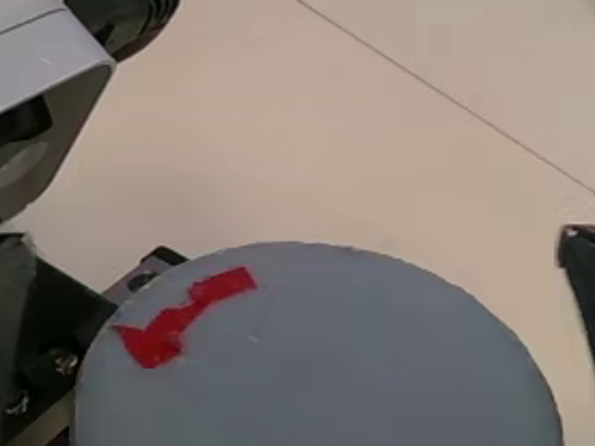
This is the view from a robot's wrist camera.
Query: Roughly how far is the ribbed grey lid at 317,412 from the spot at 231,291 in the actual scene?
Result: 1.8 centimetres.
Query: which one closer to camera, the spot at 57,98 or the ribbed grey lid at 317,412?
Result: The ribbed grey lid at 317,412.
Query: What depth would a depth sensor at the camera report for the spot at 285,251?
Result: 9.8 centimetres.
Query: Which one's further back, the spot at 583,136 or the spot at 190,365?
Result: The spot at 583,136.
